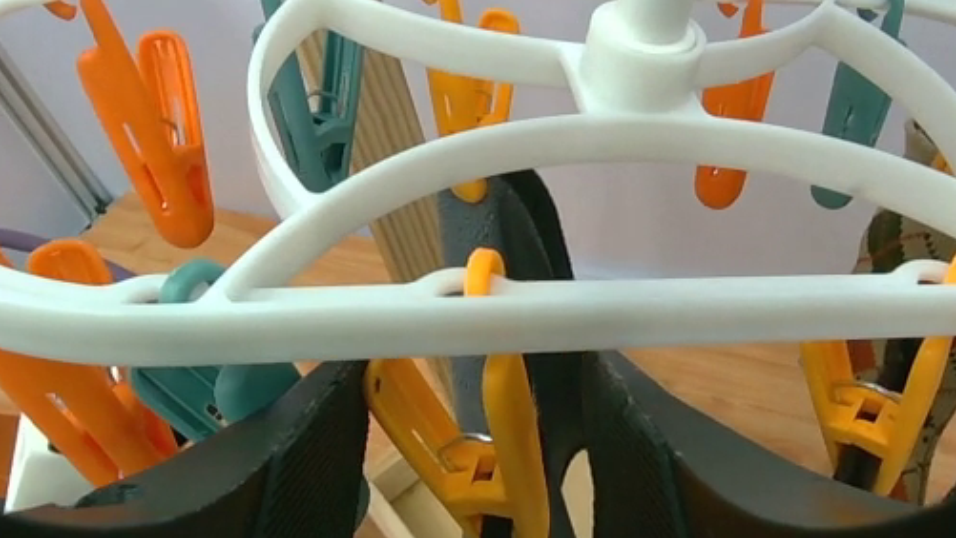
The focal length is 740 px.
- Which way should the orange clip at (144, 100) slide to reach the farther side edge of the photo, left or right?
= right
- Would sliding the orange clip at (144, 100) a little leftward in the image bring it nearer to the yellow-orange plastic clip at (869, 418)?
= no
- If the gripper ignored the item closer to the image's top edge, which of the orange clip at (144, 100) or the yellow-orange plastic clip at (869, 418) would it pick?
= the yellow-orange plastic clip
